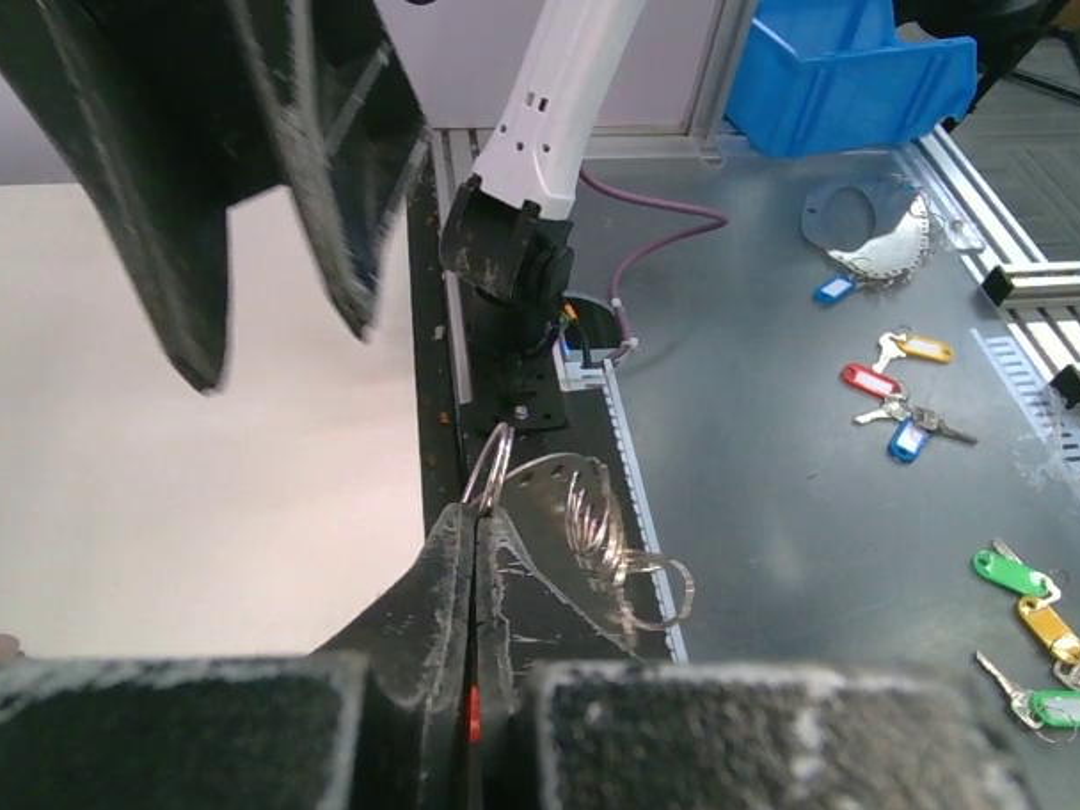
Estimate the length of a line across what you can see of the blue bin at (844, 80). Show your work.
Physical span ≈ 25.6 cm
Edge pixels: (734, 79), (977, 79)
Apparent span = 977 - 734 = 243 px
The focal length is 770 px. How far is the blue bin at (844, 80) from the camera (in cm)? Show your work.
Distance = focal length × physical span / apparent span = 770 × 25.6 / 243 = 81.1 cm
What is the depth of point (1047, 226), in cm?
214.6
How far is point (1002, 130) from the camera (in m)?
2.437
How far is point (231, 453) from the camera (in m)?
0.575
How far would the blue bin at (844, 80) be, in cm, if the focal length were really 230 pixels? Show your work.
Distance = focal length × physical span / apparent span = 230 × 25.6 / 243 = 24.2 cm
